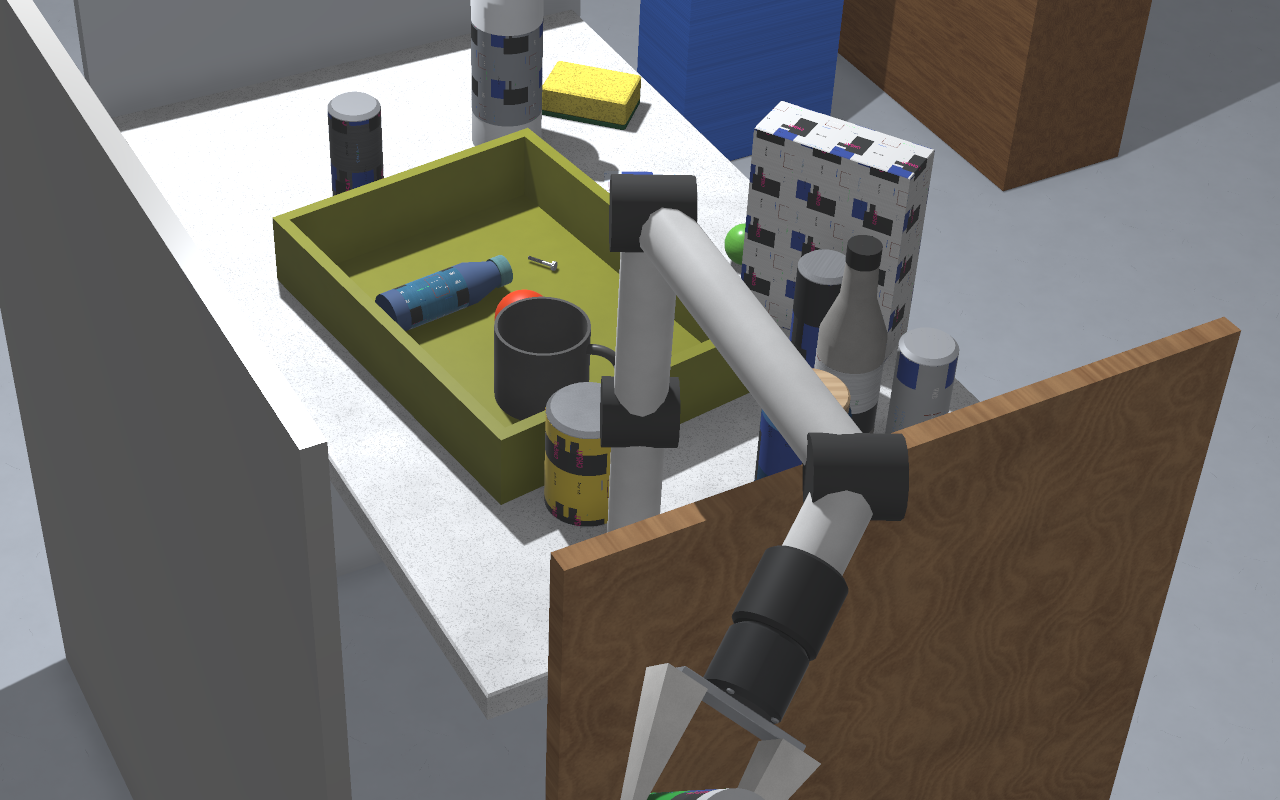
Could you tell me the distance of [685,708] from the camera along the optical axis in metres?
1.264

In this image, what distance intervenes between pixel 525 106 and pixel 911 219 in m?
0.503

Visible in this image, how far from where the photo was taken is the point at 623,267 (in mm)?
1546

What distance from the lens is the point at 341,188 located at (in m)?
2.146

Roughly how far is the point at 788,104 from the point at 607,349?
0.972ft

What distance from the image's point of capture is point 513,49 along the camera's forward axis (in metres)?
2.204

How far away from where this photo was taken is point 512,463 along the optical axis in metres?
1.837

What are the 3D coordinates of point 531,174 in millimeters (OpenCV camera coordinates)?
(-113, -235, 2201)

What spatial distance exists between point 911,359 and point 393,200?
0.586 meters

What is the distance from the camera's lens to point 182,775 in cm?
222.1

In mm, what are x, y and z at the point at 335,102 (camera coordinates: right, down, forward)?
(-304, -297, 2109)

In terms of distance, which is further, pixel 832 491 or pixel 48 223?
pixel 48 223

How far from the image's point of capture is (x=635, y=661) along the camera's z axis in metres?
1.518

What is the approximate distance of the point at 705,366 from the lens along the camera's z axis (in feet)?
6.334

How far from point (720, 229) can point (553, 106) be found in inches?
10.81

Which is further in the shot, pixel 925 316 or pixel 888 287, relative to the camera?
pixel 925 316

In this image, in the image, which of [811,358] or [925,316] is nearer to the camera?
[811,358]
